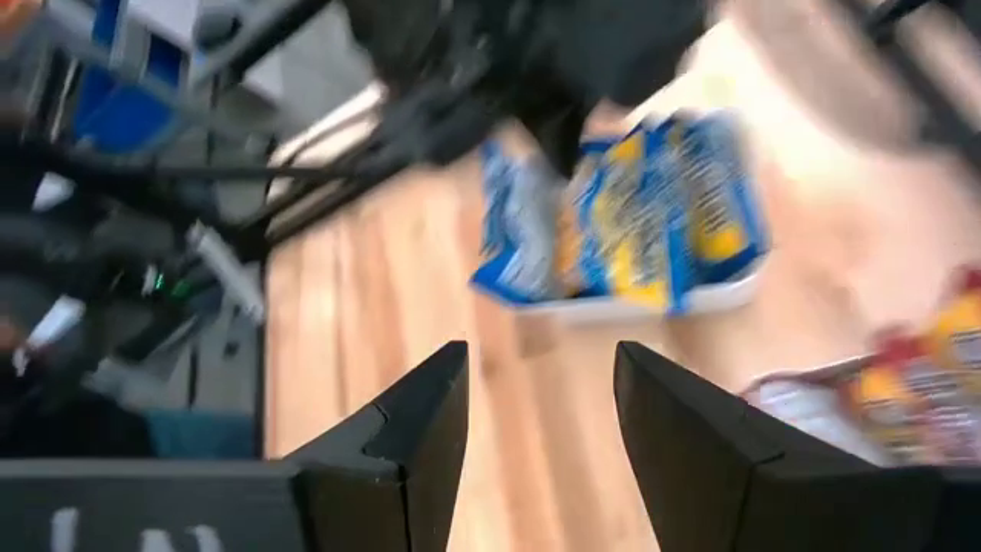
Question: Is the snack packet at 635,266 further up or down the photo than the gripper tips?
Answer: up

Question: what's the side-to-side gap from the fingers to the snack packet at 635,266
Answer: right by 8.3 centimeters

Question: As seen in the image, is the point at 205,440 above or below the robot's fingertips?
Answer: below

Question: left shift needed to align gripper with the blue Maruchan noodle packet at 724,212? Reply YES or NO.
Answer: NO

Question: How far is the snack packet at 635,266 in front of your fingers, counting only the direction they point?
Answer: 21.6 centimeters

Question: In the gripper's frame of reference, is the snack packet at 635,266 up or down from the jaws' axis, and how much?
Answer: down by 5.3 centimeters

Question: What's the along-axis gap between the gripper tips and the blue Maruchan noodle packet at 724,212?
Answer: 21.1 centimeters

